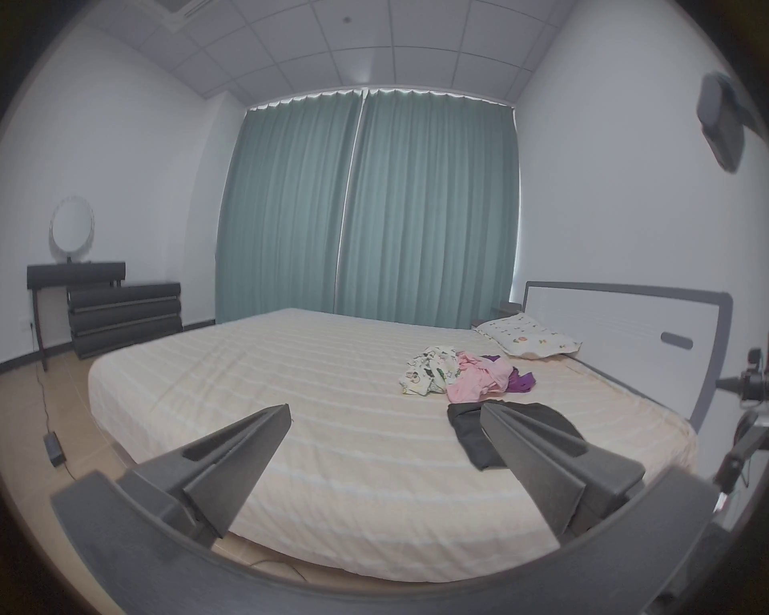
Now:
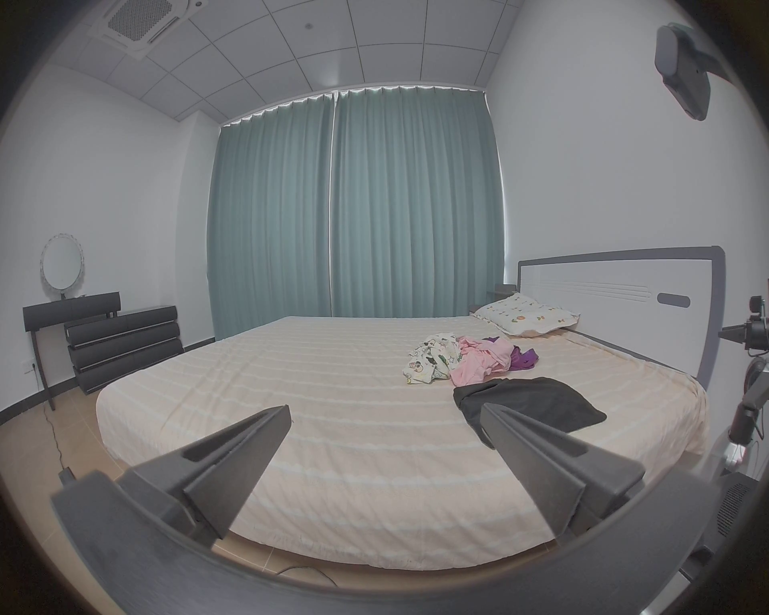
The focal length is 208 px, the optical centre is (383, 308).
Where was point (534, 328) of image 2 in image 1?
[535, 351]
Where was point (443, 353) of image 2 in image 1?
[442, 367]
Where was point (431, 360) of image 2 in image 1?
[429, 373]
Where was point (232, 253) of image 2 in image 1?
[243, 238]
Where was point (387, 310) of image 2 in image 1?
[389, 314]
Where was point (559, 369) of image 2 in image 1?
[555, 396]
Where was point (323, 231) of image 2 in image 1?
[336, 227]
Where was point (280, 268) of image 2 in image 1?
[288, 258]
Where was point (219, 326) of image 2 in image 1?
[220, 309]
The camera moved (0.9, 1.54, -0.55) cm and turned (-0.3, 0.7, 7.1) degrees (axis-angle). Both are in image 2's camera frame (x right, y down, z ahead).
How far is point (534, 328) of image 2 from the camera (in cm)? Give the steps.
Same point in image 1: (535, 351)
Lens distortion: too large to triangulate
Depth ≈ 94.5 cm
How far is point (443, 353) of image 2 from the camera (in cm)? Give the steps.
Same point in image 1: (442, 367)
Lens distortion: small
Without the rotation = (442, 367) rotated by (0.3, -0.7, -7.1) degrees = (446, 358)
Parallax in y = 358 − 353 = 5 px, too small to triangulate
Depth ≈ 66.1 cm
